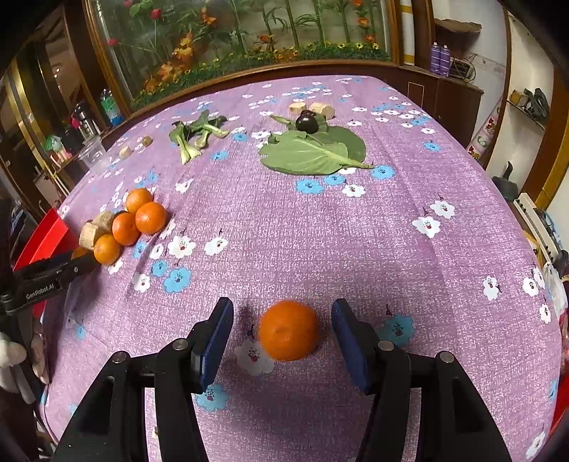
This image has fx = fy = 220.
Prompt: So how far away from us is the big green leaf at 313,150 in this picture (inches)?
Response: 8.5

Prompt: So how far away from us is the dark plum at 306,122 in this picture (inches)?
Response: 9.8

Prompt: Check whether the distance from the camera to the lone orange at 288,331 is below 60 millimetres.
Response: no

